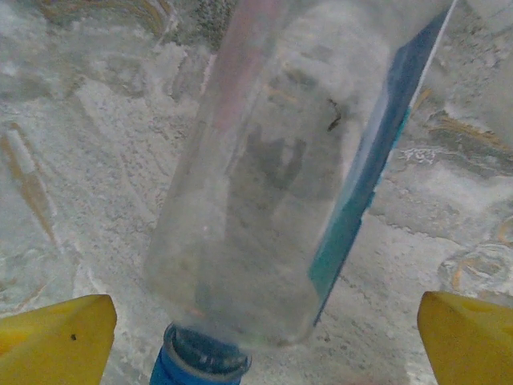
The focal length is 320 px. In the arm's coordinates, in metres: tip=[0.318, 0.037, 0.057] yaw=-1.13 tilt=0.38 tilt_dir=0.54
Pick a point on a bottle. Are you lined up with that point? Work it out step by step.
Bottle: at (316, 79)
Going straight down, the gripper lands at: (268, 269)
Error right in the picture ~ 0.019 m
Error up in the picture ~ 0.078 m
Picture right, in the arm's axes = (cos(yaw), sin(yaw)) = (cos(-1.13), sin(-1.13)) = (0.427, -0.904)
Picture up, in the arm's axes = (-sin(yaw), cos(yaw)) = (0.904, 0.427)
Move = error right * picture right + error up * picture up = 0.019 * (0.427, -0.904) + 0.078 * (0.904, 0.427) = (0.079, 0.016) m
Target = tip + move = (0.318, 0.037) + (0.079, 0.016) = (0.397, 0.053) m
Distance to move = sqrt(0.079**2 + 0.016**2) = 0.081 m
Lined up (within 0.02 m)? 0.081 >= 0.02, so no
